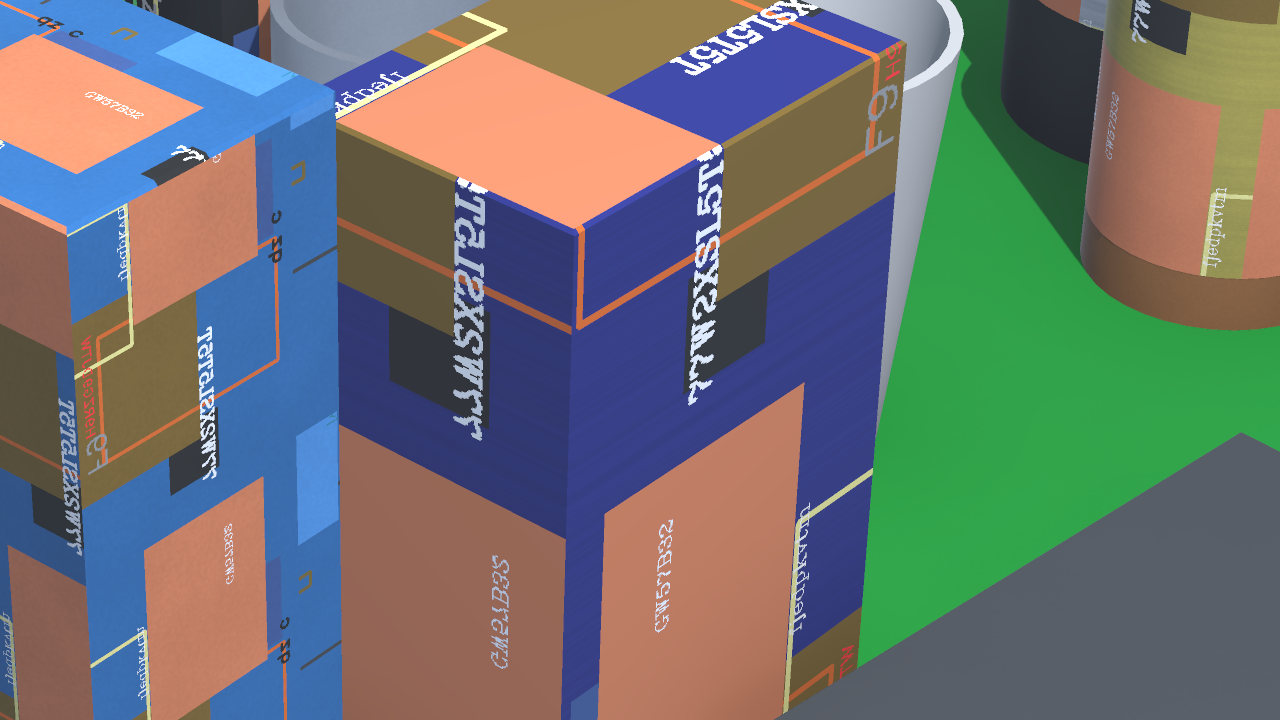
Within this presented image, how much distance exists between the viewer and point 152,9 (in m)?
0.889

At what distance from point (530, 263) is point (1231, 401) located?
0.290m

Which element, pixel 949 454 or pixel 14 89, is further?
pixel 949 454

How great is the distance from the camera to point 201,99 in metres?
0.588

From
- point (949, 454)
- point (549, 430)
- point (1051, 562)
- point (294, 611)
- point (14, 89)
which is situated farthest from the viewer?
point (949, 454)

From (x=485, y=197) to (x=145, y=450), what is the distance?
0.112 meters

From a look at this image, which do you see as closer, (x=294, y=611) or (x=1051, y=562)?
(x=294, y=611)

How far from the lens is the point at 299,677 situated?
25.38 inches

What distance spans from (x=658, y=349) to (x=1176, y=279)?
271 millimetres

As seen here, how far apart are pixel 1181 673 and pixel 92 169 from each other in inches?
11.97

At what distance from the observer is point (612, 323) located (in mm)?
687

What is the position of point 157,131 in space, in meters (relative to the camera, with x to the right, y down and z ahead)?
(-0.074, -0.035, 0.579)

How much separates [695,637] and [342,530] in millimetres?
73

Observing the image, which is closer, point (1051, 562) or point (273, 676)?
point (273, 676)

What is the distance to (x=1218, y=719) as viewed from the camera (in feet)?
2.530

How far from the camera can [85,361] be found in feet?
1.863

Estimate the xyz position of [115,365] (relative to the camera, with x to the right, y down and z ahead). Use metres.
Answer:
(-0.079, 0.001, 0.574)

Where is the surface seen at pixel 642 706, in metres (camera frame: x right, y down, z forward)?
(0.000, 0.068, 0.747)

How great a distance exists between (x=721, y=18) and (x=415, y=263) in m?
0.085

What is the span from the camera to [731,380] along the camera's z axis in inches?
28.65

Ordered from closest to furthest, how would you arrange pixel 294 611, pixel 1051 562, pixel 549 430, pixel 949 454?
pixel 294 611 → pixel 549 430 → pixel 1051 562 → pixel 949 454

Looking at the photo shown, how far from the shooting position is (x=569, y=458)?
2.273 feet

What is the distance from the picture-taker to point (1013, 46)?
102.5 centimetres
